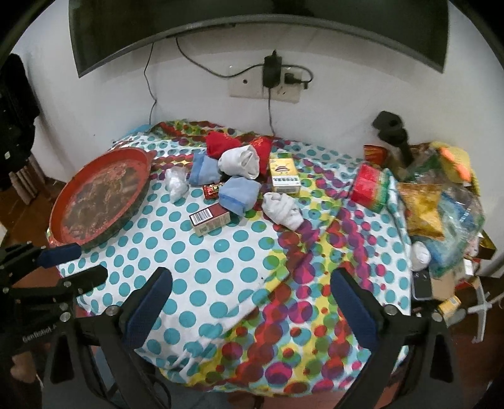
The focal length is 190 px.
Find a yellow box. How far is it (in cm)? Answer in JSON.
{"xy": [286, 179], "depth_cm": 34.4}
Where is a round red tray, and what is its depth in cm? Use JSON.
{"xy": [107, 191], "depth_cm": 38.6}
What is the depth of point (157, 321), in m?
0.219
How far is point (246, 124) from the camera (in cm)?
48.0
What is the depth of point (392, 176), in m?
0.351
